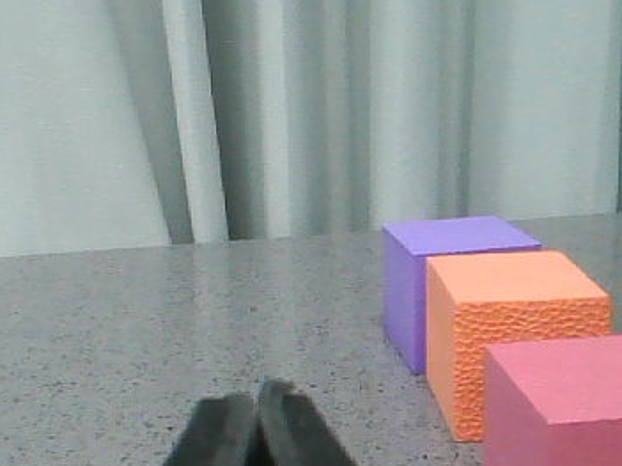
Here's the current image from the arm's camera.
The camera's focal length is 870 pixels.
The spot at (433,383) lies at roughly 15.4 inches from the camera.
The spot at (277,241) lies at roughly 25.9 inches from the camera.
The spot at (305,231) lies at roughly 27.4 inches from the camera.
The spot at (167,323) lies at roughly 19.4 inches from the camera.
